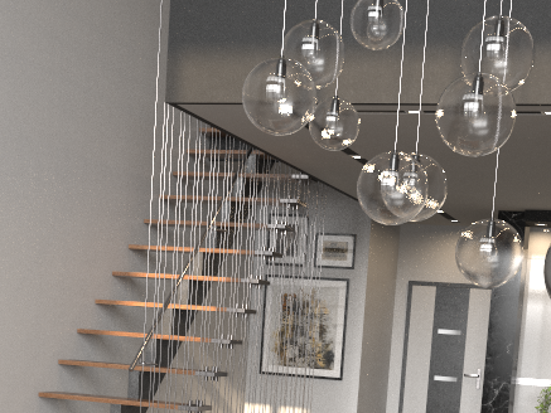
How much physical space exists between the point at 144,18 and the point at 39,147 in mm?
1836

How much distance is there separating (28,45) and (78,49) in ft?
2.08

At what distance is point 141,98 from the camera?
893 centimetres

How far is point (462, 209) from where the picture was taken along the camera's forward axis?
10420mm

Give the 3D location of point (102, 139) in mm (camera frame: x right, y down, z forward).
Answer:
(-1242, -459, 8341)

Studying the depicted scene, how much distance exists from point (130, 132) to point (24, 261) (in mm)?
1750

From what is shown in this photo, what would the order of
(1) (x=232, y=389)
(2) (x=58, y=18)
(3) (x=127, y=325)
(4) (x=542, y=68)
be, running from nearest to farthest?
(4) (x=542, y=68) < (2) (x=58, y=18) < (3) (x=127, y=325) < (1) (x=232, y=389)

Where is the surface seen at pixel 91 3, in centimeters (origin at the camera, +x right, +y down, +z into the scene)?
(-126, -135, 821)

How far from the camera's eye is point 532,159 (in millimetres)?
7489

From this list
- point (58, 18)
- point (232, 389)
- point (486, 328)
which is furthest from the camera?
point (486, 328)

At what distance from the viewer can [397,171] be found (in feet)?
12.1

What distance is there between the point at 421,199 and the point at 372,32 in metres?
0.56

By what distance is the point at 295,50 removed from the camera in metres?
3.86

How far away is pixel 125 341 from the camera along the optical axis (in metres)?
8.65

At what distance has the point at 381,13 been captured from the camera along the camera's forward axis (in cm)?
351

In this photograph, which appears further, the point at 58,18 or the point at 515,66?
the point at 58,18

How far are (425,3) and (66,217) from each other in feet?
9.89

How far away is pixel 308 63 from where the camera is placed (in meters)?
3.85

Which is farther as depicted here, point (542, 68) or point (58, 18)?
point (58, 18)

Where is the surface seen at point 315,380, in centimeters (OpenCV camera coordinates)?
(40, 170, 1085)

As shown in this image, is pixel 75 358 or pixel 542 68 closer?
pixel 542 68

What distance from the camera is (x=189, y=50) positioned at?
6575mm

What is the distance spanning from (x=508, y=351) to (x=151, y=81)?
12.9ft
